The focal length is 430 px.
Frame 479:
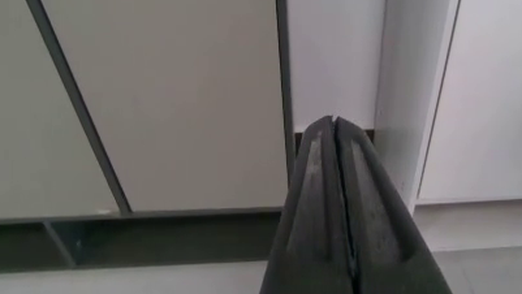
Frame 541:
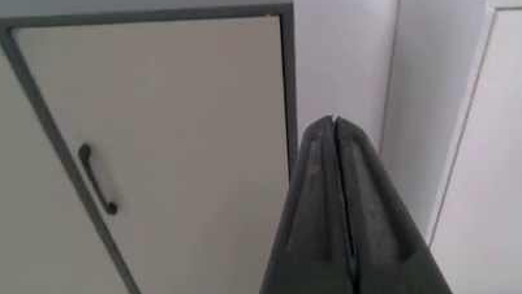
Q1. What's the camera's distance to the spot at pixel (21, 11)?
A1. 12.6 inches or so.

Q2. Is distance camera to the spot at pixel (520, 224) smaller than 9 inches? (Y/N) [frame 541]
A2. N

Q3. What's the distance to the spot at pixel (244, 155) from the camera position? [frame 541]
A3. About 15.1 inches from the camera.

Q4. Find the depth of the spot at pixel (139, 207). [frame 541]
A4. That's 16.7 inches.

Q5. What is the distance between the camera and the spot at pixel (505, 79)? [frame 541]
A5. I'd estimate 12.5 inches.

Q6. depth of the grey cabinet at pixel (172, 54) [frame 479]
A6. About 15.4 inches from the camera.

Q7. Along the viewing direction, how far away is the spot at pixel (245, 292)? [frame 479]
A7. The camera is 21.9 inches from the spot at pixel (245, 292).

